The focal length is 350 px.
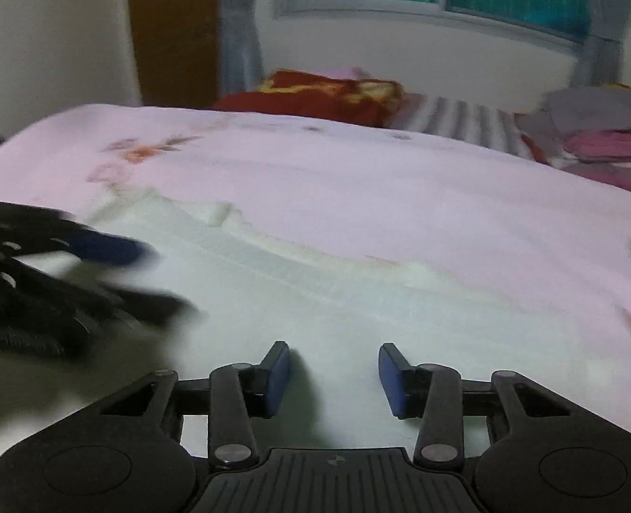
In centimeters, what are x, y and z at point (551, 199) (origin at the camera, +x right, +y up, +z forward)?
(22.2, 5.7, 27.5)

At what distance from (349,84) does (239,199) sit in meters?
1.170

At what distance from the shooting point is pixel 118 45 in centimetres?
194.0

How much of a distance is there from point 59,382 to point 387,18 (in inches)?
72.97

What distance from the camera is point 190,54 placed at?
1865mm

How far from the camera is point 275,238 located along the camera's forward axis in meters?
0.241

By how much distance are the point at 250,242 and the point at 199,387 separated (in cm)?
15.8

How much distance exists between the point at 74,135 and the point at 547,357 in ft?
2.288

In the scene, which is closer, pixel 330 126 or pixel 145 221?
pixel 145 221

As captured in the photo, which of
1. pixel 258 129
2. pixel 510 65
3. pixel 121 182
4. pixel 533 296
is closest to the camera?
pixel 533 296

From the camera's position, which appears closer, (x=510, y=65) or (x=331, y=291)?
(x=331, y=291)

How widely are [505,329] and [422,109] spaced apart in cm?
138.7

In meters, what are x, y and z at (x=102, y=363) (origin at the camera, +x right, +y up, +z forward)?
(-0.118, -0.057, 0.162)

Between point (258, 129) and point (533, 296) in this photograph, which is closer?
point (533, 296)

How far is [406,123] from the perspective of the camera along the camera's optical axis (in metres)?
1.204

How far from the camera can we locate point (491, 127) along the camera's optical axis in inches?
47.38

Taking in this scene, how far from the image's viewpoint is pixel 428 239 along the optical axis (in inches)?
9.27

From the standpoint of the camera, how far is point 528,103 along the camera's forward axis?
4.464 feet

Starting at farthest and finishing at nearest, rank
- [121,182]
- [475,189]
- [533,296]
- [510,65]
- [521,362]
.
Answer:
[510,65] > [121,182] > [475,189] > [533,296] > [521,362]

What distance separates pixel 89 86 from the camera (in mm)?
1882

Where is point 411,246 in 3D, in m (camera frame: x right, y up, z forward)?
(0.064, 0.007, 0.230)

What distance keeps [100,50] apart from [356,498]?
279.5 cm

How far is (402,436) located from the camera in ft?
0.427
